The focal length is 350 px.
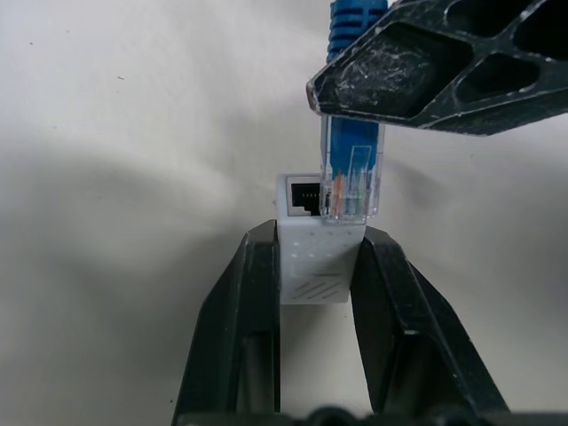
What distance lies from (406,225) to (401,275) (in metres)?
0.05

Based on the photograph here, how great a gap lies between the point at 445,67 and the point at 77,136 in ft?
0.34

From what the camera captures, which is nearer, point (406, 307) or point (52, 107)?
point (406, 307)

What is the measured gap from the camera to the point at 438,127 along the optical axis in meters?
0.06

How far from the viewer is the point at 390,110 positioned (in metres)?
0.06

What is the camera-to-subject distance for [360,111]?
6.3 centimetres

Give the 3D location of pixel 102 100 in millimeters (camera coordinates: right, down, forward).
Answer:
(-58, -37, 111)

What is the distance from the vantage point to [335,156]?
0.07 meters

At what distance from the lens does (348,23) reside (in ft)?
0.22

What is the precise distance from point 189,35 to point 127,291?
0.09 m

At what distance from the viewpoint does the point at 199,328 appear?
0.06 metres

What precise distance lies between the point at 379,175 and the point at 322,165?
0.040ft

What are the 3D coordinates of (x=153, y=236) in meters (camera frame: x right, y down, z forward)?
(-0.038, 0.007, 0.104)

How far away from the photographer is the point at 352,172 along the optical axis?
0.07 m

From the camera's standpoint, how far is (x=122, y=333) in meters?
0.09

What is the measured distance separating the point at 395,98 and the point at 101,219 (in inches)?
3.42

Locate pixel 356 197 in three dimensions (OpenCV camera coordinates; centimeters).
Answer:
(1.5, -0.4, 7.4)

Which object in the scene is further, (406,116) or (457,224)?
(457,224)

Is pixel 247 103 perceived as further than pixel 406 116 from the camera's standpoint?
Yes

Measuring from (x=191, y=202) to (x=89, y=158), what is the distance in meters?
0.03

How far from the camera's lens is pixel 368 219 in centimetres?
11.0
